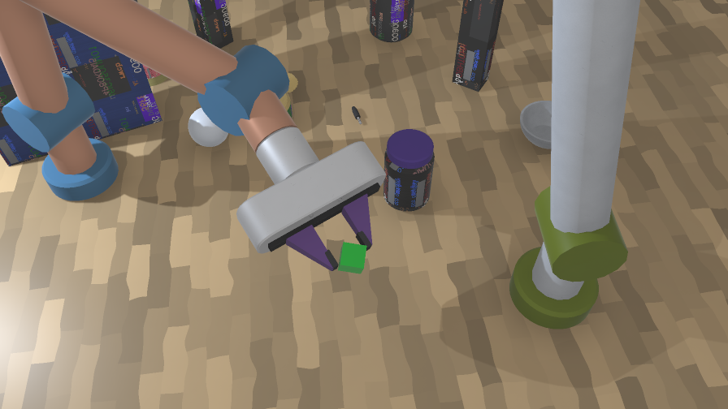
The jar at pixel (408, 170) is how far from the camera? Use a full sentence. From the lens, the jar at pixel (408, 170) is about 74.4cm away.
Along the viewing direction, how far away is the cube at pixel (352, 257)? Use a full sentence. The cube at pixel (352, 257) sits 61.7cm from the camera.
Find the depth of the ball at pixel (205, 130). Use a full sentence. Relative to the camera, the ball at pixel (205, 130) sits at a depth of 84.2cm.
Any idea how far the ball at pixel (205, 130) is from the cube at pixel (352, 257)? Use a full sentence. The distance separating the ball at pixel (205, 130) and the cube at pixel (352, 257) is roughly 34.2cm.
How far is the spot at pixel (428, 151) to the jar at pixel (408, 170)? Use a full sentence. From the spot at pixel (428, 151) to the jar at pixel (408, 170) it is 3.3cm.
